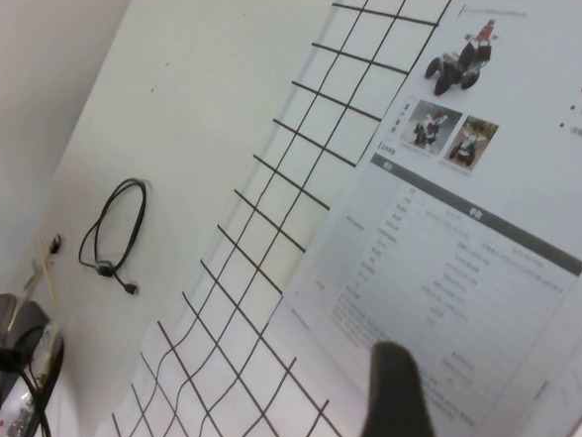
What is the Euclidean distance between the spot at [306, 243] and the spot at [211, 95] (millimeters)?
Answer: 297 millimeters
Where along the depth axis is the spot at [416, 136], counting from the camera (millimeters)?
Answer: 434 millimeters
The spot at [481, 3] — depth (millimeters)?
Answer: 423 millimeters
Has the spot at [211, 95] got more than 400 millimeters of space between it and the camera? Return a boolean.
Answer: True
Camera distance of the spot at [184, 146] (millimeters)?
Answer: 723 millimeters
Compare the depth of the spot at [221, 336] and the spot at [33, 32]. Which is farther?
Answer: The spot at [33, 32]
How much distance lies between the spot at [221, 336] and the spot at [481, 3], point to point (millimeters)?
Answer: 342 millimeters
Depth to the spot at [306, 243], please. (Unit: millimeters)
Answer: 489 millimeters
